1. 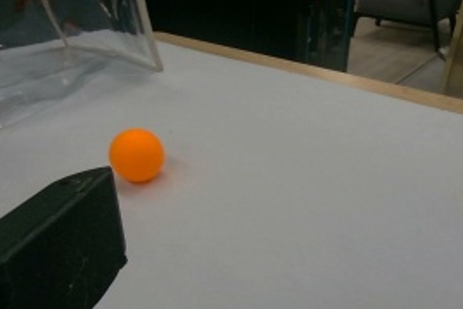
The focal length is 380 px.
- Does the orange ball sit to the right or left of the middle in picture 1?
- left
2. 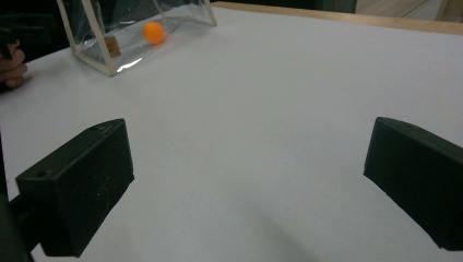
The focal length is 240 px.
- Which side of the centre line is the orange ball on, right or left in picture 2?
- left
